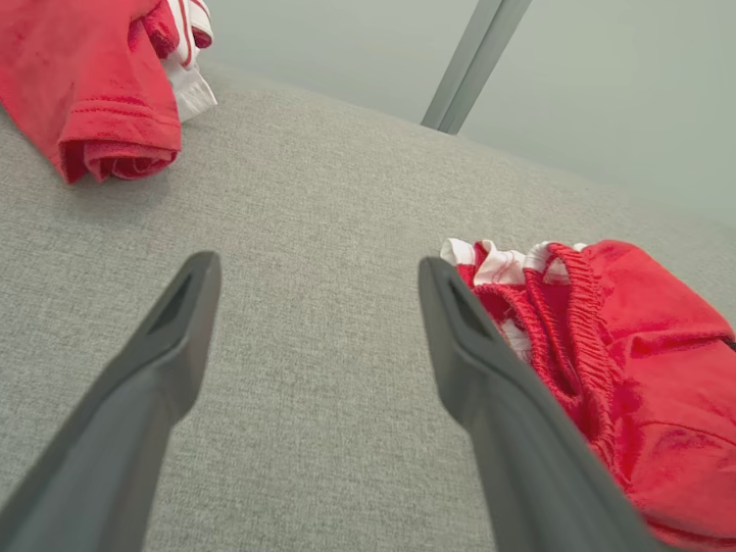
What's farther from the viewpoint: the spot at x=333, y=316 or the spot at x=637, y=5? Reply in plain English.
The spot at x=637, y=5.

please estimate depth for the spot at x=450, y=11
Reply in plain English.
24.5 inches.

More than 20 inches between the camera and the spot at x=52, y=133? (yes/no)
No

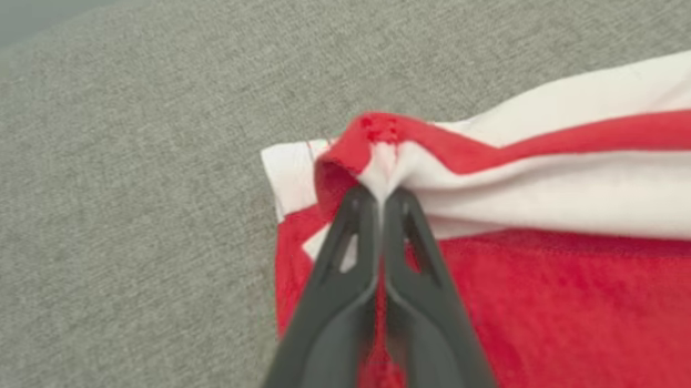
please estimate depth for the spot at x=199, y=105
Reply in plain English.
5.2 inches.

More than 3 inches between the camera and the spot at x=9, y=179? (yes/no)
Yes

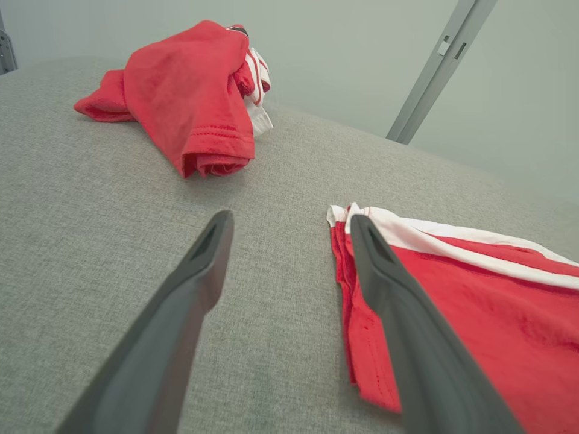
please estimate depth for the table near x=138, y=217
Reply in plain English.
7.6 inches.

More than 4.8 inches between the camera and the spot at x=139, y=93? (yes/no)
Yes

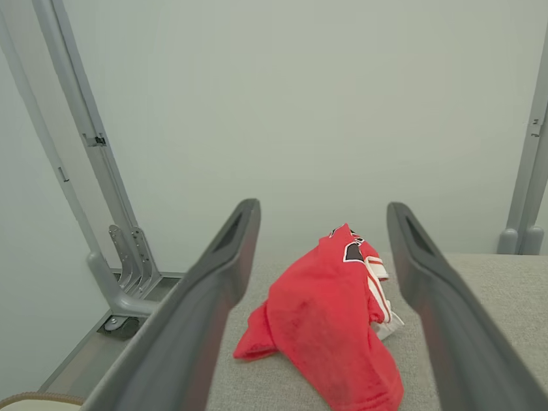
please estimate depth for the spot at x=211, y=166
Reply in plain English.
24.8 inches.

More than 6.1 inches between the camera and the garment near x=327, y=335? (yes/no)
Yes

